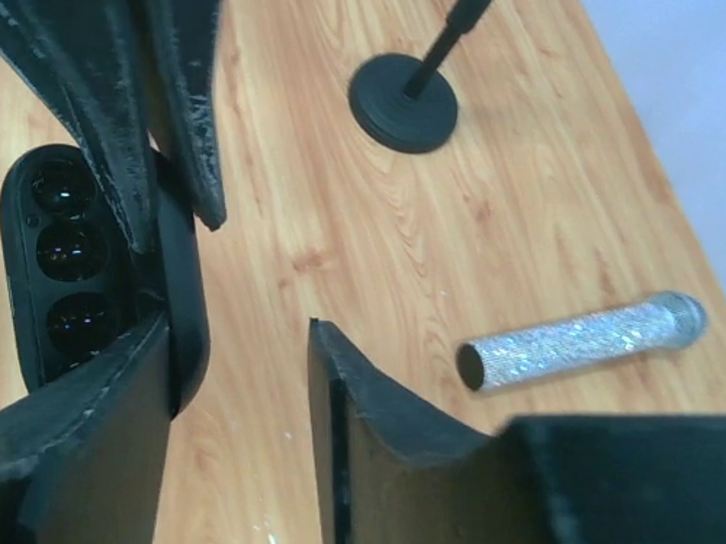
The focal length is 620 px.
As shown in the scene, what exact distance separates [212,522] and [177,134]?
34.9cm

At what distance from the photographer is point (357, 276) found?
0.518 meters

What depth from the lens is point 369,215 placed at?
21.51 inches

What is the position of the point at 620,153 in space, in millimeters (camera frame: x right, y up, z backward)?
(266, 126, -698)

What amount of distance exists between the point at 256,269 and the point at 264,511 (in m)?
0.178

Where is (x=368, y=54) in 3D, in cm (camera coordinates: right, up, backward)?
(0.4, 21.7, -62.3)

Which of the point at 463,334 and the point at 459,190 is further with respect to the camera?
the point at 459,190

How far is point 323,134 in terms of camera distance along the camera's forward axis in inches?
22.18

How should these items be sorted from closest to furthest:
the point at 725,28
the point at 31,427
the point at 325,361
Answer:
1. the point at 31,427
2. the point at 325,361
3. the point at 725,28

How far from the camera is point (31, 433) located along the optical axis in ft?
0.245

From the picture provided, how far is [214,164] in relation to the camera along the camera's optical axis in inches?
5.08

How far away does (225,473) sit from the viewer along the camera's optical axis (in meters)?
0.417

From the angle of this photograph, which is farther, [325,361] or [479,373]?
[479,373]

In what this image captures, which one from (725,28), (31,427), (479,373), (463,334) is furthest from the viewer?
(725,28)

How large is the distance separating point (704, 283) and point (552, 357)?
24.5 cm

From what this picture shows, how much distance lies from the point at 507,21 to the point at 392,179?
28.3cm

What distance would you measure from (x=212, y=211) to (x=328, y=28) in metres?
0.532

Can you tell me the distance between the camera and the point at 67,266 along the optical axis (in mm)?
134

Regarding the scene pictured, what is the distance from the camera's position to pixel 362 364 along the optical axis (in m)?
0.110

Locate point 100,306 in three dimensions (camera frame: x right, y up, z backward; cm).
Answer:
(-6.0, -0.8, -13.6)

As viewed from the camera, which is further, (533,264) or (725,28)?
(725,28)

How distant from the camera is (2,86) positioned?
1.515 feet

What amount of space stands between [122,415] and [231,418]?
357mm
